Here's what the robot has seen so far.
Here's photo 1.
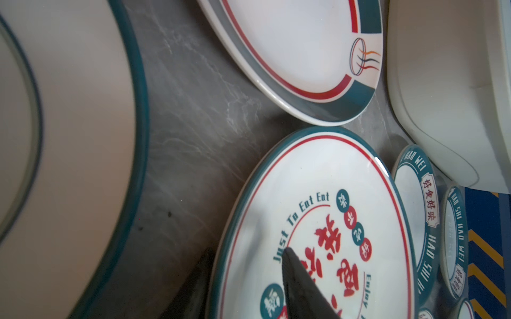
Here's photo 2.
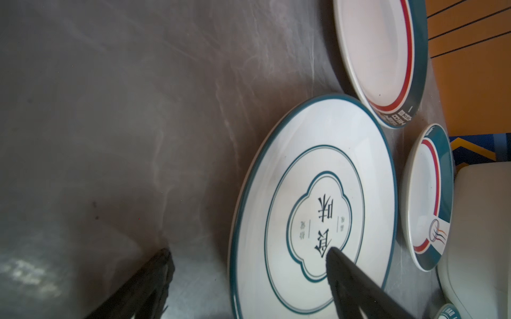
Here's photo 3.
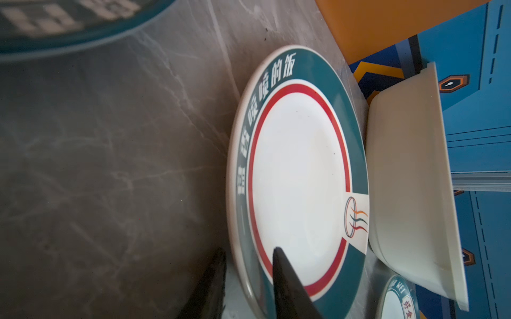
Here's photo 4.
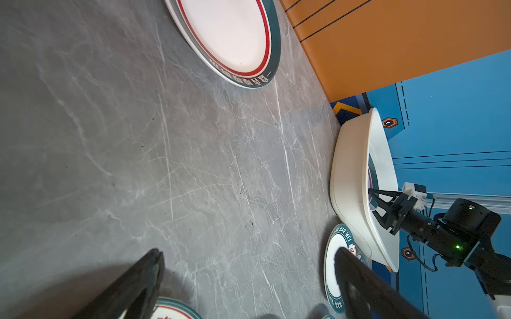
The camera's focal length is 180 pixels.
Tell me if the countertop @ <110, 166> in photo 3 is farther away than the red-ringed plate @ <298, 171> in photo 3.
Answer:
No
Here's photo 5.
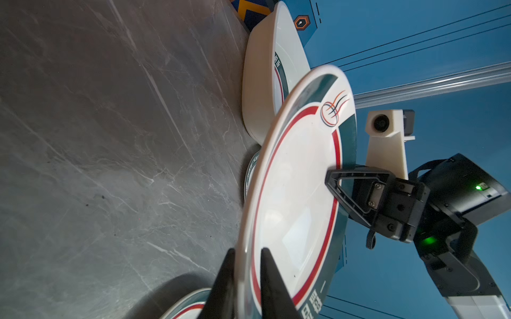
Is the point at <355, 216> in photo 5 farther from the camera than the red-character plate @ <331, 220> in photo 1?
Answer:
Yes
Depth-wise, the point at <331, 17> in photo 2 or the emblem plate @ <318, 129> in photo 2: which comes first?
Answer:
emblem plate @ <318, 129> in photo 2
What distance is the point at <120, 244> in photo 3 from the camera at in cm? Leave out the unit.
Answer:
7.0
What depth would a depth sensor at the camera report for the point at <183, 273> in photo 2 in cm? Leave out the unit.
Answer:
10.3
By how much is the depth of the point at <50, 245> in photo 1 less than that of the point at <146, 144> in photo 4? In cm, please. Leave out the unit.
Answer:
10.4
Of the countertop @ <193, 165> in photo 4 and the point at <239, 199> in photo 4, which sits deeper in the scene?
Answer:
point at <239, 199> in photo 4
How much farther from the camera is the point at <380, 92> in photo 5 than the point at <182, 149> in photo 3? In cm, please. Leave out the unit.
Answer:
63.5
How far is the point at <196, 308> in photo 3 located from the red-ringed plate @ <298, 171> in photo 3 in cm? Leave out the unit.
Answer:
11.3
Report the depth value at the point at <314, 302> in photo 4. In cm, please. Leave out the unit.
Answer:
36.8
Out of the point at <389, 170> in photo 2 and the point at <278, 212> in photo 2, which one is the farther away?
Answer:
point at <389, 170> in photo 2
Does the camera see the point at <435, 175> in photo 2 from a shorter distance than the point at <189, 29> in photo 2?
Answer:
No
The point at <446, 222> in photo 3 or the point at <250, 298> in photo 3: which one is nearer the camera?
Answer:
point at <250, 298> in photo 3
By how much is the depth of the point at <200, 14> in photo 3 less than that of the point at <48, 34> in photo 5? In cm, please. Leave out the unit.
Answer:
4.7
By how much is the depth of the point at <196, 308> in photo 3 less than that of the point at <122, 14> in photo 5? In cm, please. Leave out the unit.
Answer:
14.2
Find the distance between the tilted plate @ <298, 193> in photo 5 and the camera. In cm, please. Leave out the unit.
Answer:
15.9
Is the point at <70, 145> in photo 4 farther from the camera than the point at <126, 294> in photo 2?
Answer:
Yes
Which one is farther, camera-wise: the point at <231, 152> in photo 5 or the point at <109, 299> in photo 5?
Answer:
point at <231, 152> in photo 5
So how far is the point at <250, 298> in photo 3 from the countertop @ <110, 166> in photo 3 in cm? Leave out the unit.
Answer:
7.5
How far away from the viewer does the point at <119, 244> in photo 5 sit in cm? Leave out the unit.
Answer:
18.5
